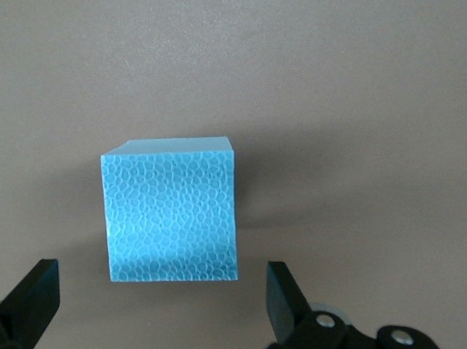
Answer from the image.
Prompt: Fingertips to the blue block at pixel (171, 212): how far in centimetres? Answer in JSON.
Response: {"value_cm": 3.3}

